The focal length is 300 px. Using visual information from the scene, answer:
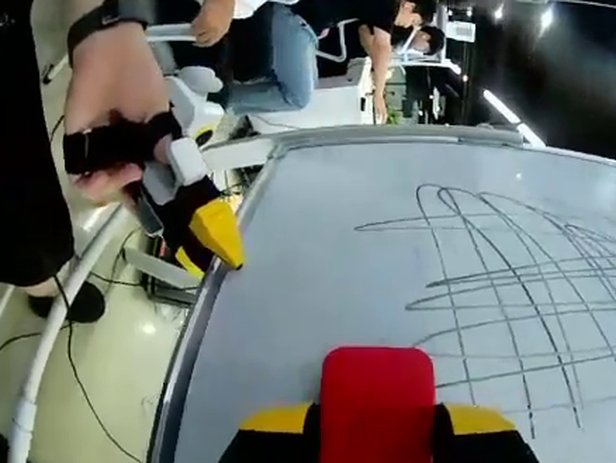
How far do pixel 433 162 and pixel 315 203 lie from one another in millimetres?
131

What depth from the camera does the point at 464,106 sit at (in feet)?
12.657

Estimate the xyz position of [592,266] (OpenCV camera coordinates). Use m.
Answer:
(0.207, 0.018, 0.143)

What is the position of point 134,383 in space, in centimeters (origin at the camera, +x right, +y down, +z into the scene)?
(-61.9, 46.7, 78.5)

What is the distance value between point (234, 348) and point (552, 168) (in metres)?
0.361

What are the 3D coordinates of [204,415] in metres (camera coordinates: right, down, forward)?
(-0.062, 0.095, 0.132)

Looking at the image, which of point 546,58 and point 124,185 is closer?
point 124,185

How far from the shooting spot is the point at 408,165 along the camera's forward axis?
0.282 meters

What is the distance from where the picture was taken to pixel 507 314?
13.8 centimetres

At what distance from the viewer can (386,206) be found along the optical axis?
23.6 cm

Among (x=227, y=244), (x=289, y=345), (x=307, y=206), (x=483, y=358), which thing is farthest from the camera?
(x=307, y=206)

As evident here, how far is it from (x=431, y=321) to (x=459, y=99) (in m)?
5.034

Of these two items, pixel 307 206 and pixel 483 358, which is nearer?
pixel 483 358

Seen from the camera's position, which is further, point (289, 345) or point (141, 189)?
point (141, 189)

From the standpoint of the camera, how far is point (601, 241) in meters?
0.158

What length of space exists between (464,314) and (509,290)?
0.123 ft

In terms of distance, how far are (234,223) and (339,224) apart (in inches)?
3.14

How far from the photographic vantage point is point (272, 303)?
182mm

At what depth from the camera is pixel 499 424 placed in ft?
0.214

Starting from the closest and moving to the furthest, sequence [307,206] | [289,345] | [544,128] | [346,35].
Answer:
[289,345], [307,206], [346,35], [544,128]

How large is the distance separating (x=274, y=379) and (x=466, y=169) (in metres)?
0.256

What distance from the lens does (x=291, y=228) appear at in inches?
9.27

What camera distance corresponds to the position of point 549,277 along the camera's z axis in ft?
0.484
